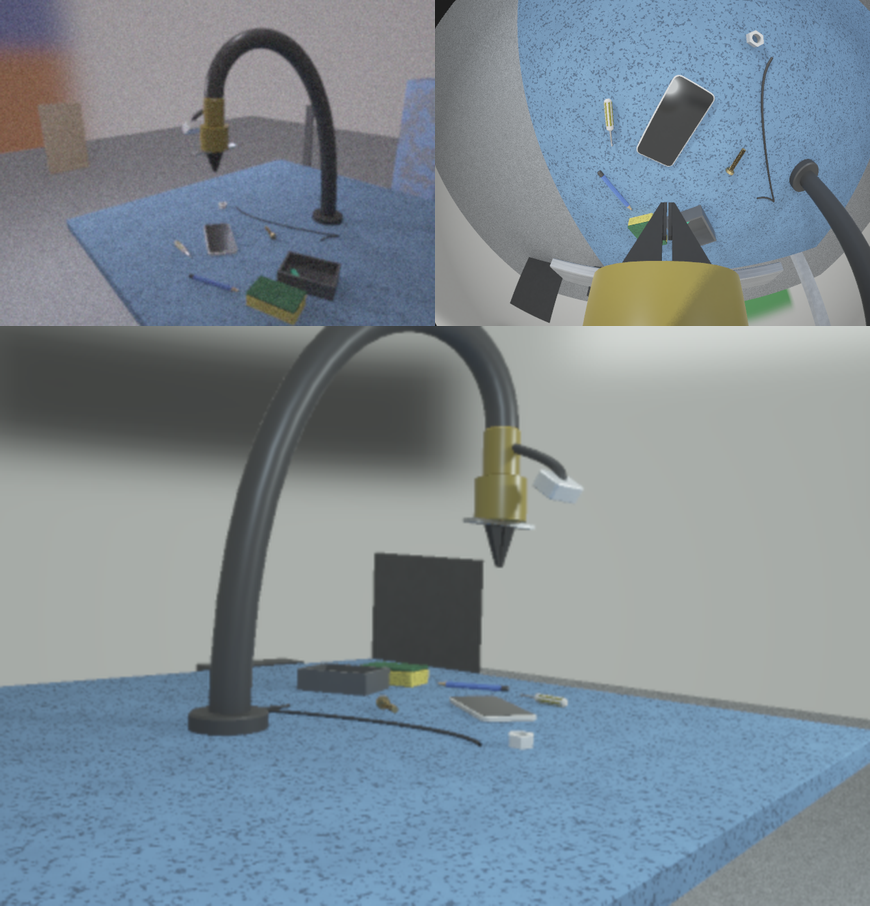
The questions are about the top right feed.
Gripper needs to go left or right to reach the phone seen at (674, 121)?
Right
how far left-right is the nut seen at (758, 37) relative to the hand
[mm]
Right: 146 millimetres
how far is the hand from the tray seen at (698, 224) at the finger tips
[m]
0.338 metres
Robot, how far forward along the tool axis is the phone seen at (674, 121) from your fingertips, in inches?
7.5 inches
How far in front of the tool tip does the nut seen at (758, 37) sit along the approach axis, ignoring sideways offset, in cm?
19.8 centimetres
